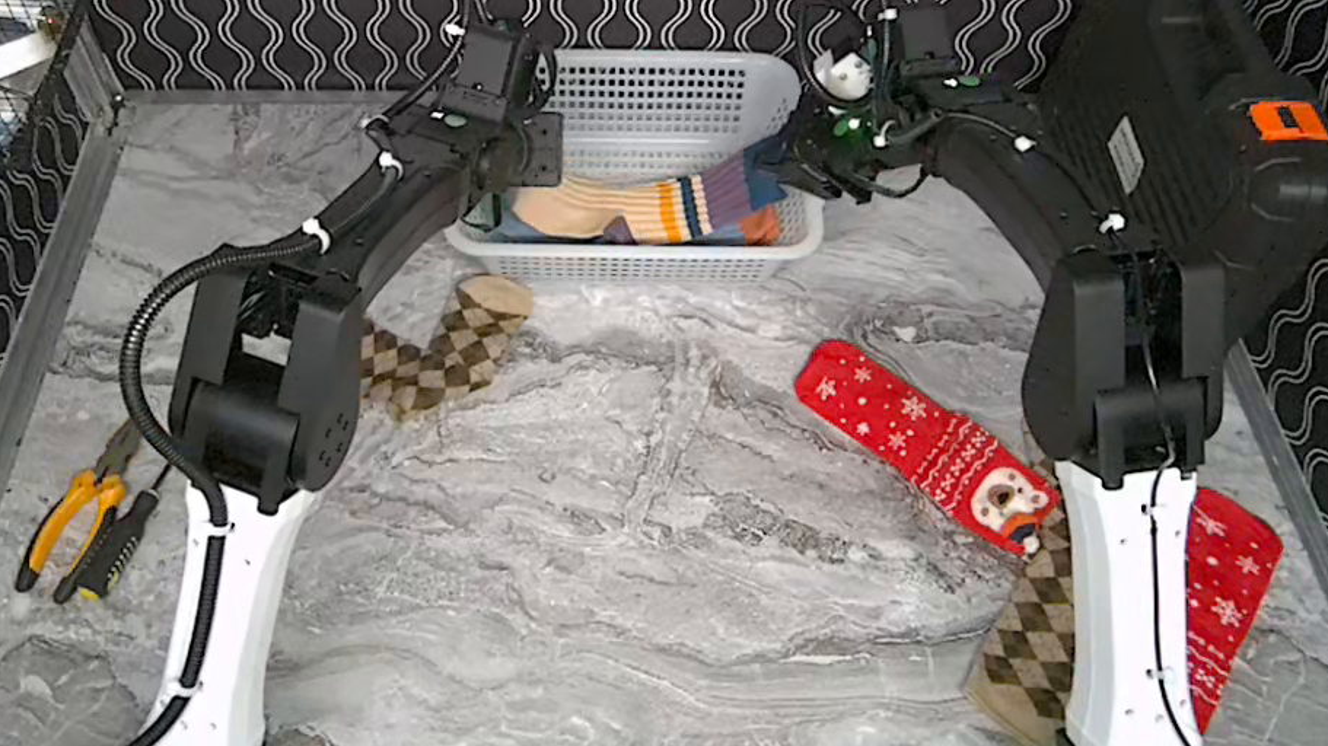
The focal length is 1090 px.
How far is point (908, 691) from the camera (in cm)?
84.7
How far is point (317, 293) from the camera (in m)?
0.600
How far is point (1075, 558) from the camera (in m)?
0.667
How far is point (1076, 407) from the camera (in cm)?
62.6
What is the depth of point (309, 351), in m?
0.596
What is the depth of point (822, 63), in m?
1.005
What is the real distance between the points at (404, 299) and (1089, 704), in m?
0.655
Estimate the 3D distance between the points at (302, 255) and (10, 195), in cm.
60.0
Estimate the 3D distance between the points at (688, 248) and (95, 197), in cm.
62.9
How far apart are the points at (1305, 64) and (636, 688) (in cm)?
80.6
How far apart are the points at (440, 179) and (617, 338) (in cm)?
36.0
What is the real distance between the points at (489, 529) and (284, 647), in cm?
18.4
